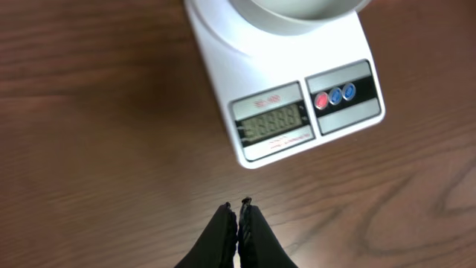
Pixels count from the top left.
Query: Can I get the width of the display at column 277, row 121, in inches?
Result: I'd estimate 0.8 inches.
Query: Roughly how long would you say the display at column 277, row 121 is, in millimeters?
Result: I make the display at column 277, row 121 about 54 millimeters.
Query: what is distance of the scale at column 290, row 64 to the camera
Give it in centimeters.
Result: Looks like 21.7 centimeters.
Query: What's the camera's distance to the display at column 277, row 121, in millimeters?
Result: Depth: 217 millimeters.
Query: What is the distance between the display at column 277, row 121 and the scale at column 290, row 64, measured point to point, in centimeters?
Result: approx 5.3 centimeters
